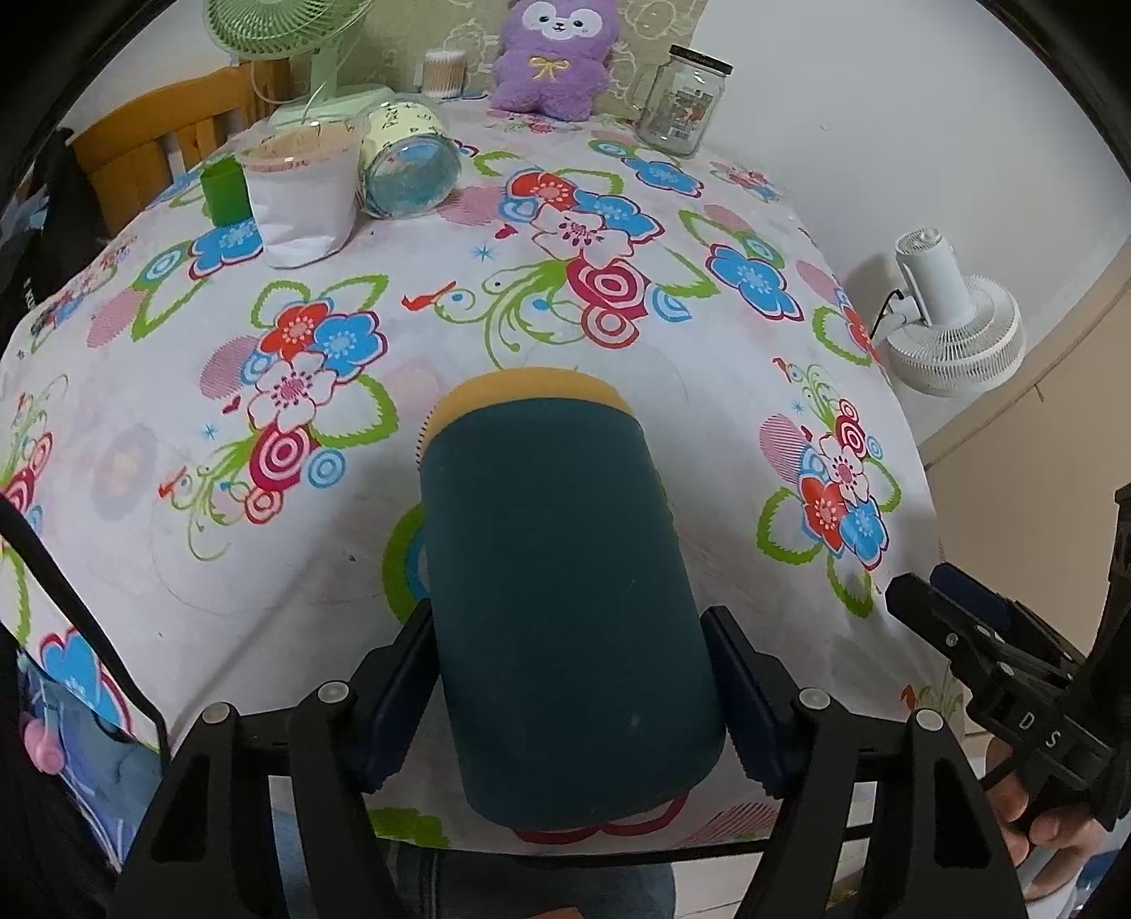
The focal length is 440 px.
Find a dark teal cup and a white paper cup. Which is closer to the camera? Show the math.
Dark teal cup: pixel (565, 607), depth ≈ 8.1 cm
White paper cup: pixel (301, 206), depth ≈ 15.4 cm
Depths: 8.1 < 15.4
Closer: dark teal cup
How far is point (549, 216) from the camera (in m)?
0.246
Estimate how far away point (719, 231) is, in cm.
29.4
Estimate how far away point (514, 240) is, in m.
0.224
